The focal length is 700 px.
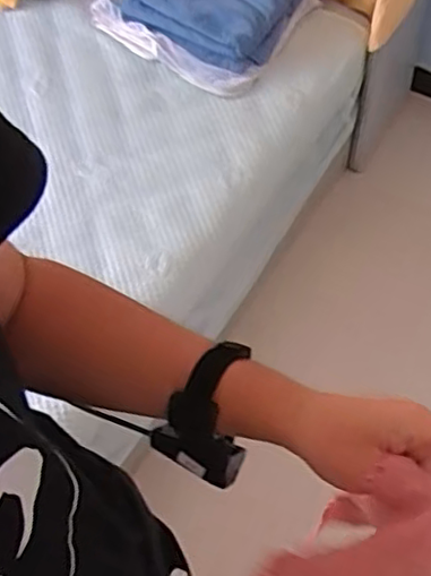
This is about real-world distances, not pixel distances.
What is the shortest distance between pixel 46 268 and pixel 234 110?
1.140 metres

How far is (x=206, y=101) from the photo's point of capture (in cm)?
163.6

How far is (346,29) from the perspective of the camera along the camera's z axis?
5.640 ft

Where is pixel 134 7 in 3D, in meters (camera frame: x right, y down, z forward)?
(-0.173, -0.631, 1.730)

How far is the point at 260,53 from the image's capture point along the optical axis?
1.621m

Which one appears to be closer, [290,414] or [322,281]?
[290,414]

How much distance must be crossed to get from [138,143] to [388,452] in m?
1.265

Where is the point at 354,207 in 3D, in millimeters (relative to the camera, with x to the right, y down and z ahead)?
(396, -221, 1965)

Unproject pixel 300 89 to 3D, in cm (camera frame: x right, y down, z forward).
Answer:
(20.3, -44.8, 165.8)

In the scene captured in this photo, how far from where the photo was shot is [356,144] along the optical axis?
1979 millimetres

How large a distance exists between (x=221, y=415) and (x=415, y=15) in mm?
1865

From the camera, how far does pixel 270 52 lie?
165.4 cm

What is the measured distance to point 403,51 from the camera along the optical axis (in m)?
2.110

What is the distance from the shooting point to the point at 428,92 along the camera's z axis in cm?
210.1

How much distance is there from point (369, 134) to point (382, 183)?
15.1cm

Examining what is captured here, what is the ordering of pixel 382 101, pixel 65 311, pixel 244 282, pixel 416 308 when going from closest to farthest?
1. pixel 65 311
2. pixel 244 282
3. pixel 416 308
4. pixel 382 101

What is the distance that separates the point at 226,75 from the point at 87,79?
31.6 cm

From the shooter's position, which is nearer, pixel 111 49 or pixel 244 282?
pixel 244 282

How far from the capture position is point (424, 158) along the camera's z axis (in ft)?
6.649

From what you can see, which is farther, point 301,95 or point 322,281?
point 322,281

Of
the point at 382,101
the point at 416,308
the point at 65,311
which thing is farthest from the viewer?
the point at 382,101

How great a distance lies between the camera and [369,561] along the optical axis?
16.13 inches

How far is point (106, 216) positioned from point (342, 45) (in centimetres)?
70.1
